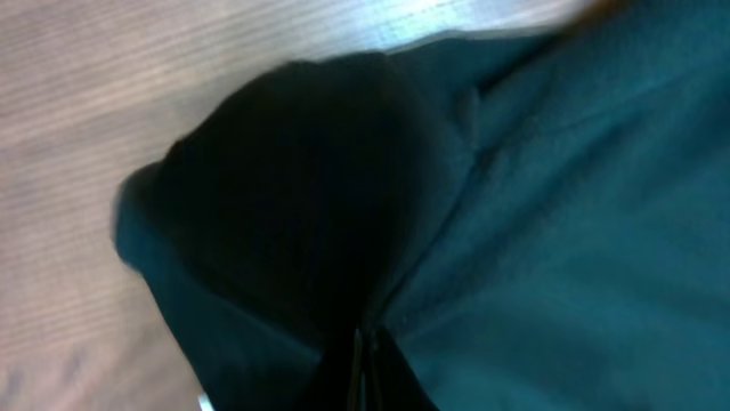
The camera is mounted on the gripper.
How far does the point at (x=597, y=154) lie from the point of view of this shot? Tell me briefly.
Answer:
It's about 15.2 centimetres away.
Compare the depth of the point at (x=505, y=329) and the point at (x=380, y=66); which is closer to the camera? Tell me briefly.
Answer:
The point at (x=380, y=66), I think.
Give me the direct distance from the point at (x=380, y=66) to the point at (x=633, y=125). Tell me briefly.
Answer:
approx 10.6 centimetres
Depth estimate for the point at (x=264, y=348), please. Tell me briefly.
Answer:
About 16.2 centimetres.
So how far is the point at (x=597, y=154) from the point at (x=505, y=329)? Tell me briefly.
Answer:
Straight line: 8.5 centimetres.
